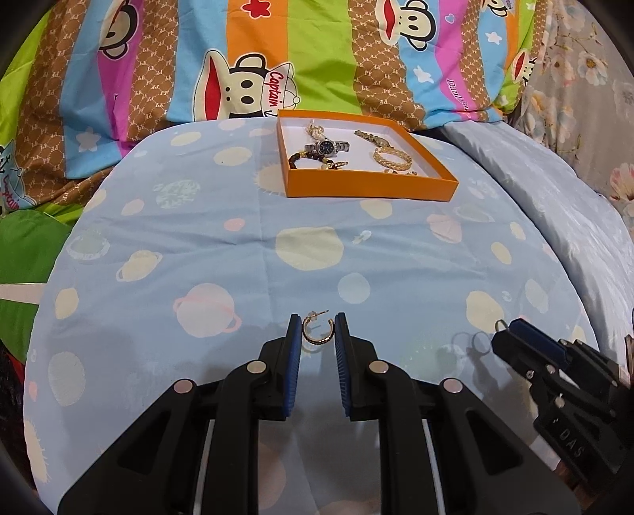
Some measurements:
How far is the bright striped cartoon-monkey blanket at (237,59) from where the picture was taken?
33.8 cm

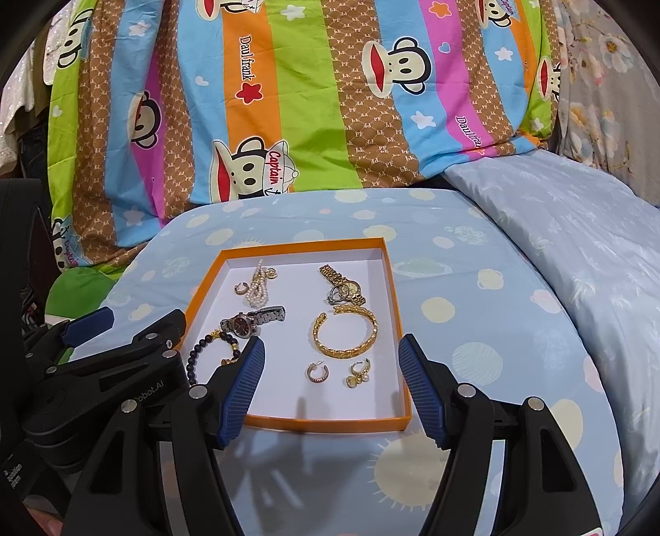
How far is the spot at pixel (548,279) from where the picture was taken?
23.9 cm

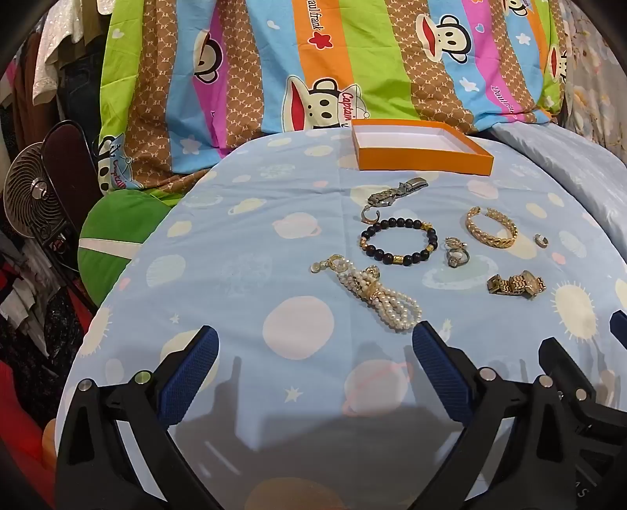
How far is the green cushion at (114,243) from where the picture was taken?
37.4 cm

